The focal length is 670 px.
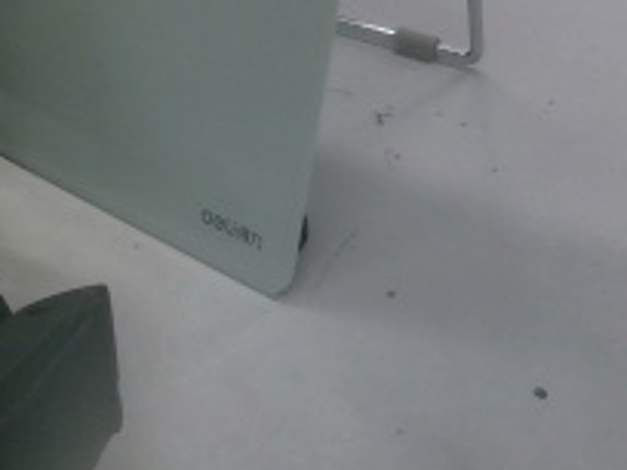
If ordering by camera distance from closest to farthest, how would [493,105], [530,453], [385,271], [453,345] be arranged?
[530,453], [453,345], [385,271], [493,105]

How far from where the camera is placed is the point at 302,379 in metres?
0.162

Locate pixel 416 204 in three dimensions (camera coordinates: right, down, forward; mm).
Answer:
(33, -10, 211)

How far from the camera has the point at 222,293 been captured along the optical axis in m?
0.185

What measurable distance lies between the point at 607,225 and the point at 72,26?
0.169 metres

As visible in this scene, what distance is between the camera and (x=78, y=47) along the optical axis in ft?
0.661

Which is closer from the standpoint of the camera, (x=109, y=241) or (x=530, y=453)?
(x=530, y=453)

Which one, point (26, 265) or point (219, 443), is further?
point (26, 265)

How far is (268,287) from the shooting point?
18.1 cm

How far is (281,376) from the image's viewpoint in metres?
0.163

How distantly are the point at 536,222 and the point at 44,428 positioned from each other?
16.4 cm

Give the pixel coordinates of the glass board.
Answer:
[112,59]

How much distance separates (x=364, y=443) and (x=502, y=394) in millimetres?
36

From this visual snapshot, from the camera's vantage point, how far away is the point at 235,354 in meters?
0.168

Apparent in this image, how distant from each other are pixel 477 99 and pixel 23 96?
161 millimetres

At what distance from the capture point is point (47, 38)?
209 millimetres

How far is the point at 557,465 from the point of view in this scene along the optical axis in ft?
0.459

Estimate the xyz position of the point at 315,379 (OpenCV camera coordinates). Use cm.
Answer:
(0.1, 3.5, 16.2)
